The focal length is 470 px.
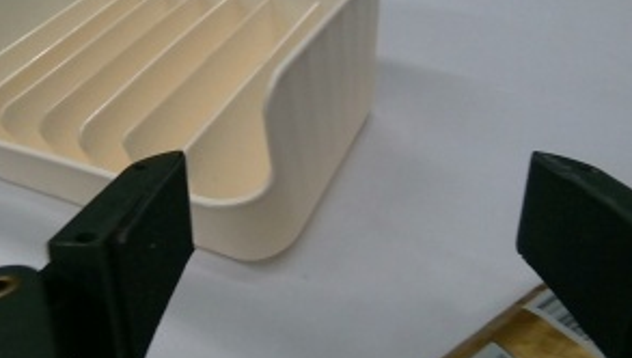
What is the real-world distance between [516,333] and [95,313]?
0.443 ft

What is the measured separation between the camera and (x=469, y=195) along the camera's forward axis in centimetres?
22.3

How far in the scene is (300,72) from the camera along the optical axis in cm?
16.2

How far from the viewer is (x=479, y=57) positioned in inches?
11.66

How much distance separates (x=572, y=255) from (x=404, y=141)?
17.1cm

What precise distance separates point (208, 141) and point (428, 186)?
10.9cm

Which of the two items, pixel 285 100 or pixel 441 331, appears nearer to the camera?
pixel 285 100

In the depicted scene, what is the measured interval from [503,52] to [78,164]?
0.830 ft

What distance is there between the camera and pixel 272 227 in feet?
0.615

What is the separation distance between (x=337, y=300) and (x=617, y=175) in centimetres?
14.5

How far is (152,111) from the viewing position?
0.645ft

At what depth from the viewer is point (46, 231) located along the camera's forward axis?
24.3cm

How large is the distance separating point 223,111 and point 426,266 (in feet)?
0.350

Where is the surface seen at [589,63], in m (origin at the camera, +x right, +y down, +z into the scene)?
(0.164, -0.069, 0.278)

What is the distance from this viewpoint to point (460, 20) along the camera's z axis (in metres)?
0.330

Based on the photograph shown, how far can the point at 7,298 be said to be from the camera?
61 millimetres

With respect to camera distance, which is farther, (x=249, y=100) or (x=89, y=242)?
(x=249, y=100)

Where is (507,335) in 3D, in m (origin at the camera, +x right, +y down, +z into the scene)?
(0.063, 0.051, 0.156)

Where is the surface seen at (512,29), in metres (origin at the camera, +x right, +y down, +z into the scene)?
(0.133, -0.101, 0.313)

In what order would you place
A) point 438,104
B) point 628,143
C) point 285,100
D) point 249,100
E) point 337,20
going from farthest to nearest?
point 438,104
point 628,143
point 249,100
point 337,20
point 285,100

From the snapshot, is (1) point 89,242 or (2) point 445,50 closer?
(1) point 89,242

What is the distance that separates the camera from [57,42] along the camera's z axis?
0.251 metres

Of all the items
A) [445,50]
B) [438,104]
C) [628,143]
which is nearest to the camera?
[628,143]
